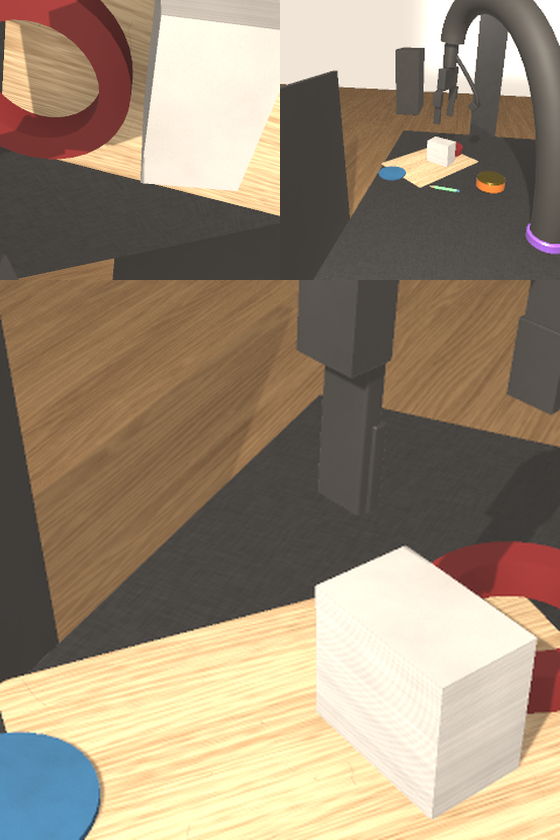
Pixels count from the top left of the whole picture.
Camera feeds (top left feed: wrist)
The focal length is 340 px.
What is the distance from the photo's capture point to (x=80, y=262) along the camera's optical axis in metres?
0.375

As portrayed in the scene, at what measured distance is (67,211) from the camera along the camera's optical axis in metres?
0.320

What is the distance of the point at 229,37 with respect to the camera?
0.133 m

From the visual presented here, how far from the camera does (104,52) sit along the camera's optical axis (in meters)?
0.197

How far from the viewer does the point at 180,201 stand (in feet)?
1.006

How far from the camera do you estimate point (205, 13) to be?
135mm

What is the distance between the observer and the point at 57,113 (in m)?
0.252

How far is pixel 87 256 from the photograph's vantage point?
0.366 metres

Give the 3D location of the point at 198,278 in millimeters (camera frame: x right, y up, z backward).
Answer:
(115, -272, -641)

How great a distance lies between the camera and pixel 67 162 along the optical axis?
281 mm
